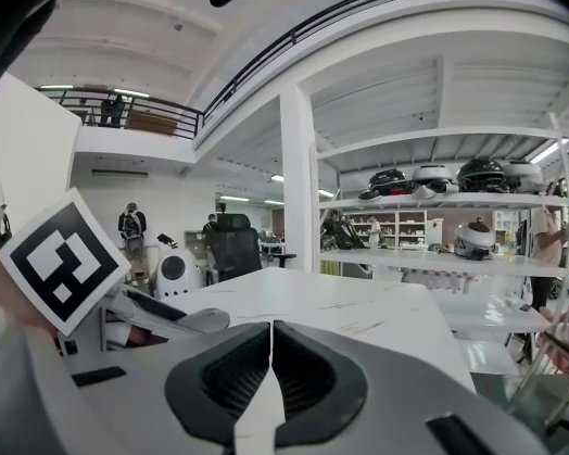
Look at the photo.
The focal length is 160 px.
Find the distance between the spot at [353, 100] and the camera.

1.78 metres.

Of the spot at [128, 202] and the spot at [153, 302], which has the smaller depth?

The spot at [153, 302].

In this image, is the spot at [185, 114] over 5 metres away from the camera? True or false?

False.

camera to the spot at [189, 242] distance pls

3.85 metres.

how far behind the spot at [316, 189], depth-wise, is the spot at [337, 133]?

1.21 metres.

